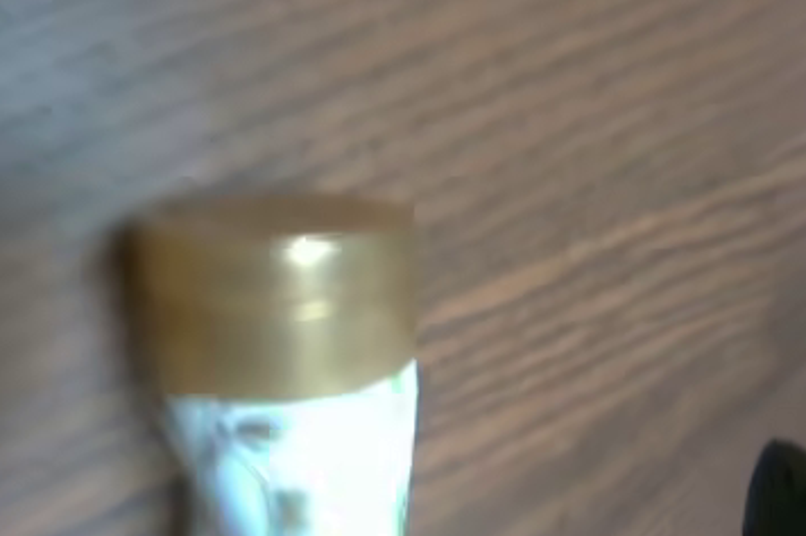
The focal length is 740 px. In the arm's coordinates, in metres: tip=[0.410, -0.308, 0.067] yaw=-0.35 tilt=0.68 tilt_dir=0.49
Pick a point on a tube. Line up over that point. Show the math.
Tube: at (295, 491)
Going straight down, the gripper lands at: (252, 430)
Offset right in the image ≈ 0.007 m
Offset up in the image ≈ -0.010 m
Image right, in the arm's axes = (cos(yaw), sin(yaw)) = (cos(-0.35), sin(-0.35)) = (0.939, -0.343)
Image up, in the arm's axes = (-sin(yaw), cos(yaw)) = (0.343, 0.939)
Move = offset right × image right + offset up × image up = 0.007 × (0.939, -0.343) + (-0.010) × (0.343, 0.939) = (0.003, -0.012) m
New position = tip + move = (0.410, -0.308) + (0.003, -0.012) = (0.413, -0.320) m
Length of the move = √(0.003² + (-0.012)²) = 0.012 m
Already lined up (within 0.02 m)? 0.012 < 0.02, so yes
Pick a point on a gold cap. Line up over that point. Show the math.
Gold cap: at (275, 288)
Going straight down, the gripper lands at: (252, 430)
Offset right in the image ≈ 0.003 m
Offset up in the image ≈ 0.023 m
Image right, in the arm's axes = (cos(yaw), sin(yaw)) = (cos(-0.35), sin(-0.35)) = (0.939, -0.343)
Image up, in the arm's axes = (-sin(yaw), cos(yaw)) = (0.343, 0.939)
Move = offset right × image right + offset up × image up = 0.003 × (0.939, -0.343) + 0.023 × (0.343, 0.939) = (0.011, 0.021) m
New position = tip + move = (0.410, -0.308) + (0.011, 0.021) = (0.421, -0.287) m
Length of the move = √(0.011² + 0.021²) = 0.024 m
Already lined up (within 0.02 m)? 0.024 ≥ 0.02, so no
